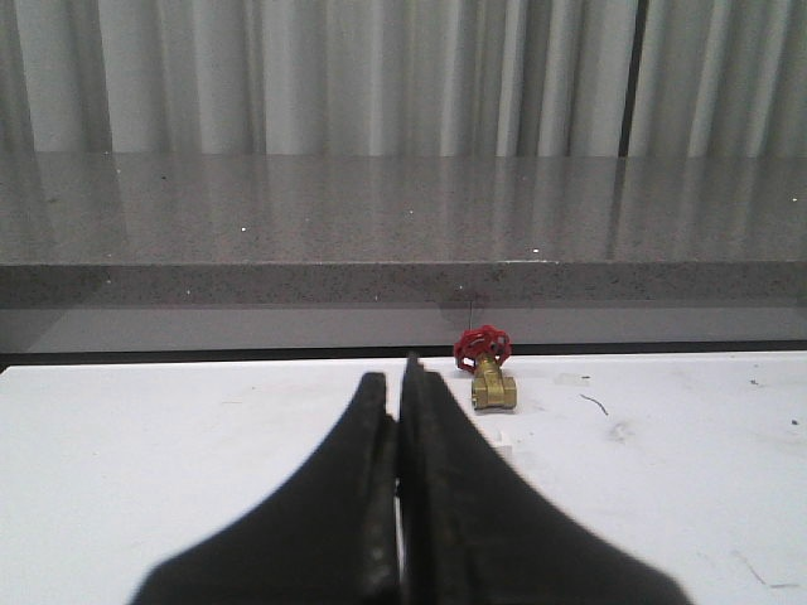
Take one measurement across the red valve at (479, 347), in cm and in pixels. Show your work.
Real size: about 5.0 cm
Edge pixels: (454, 355), (509, 340)
Size in the image = sqrt((509 - 454)^2 + (355 - 340)^2) = 57 px
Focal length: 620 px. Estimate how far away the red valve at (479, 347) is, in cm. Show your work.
Distance from the camera = focal length * real size / size in the image = 620 * 5.0 / 57 = 54.4 cm
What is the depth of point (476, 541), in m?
0.066
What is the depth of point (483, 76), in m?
1.146
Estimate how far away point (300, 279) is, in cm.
56.0
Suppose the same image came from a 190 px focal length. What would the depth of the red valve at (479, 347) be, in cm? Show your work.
Distance from the camera = focal length * real size / size in the image = 190 * 5.0 / 57 = 16.7 cm
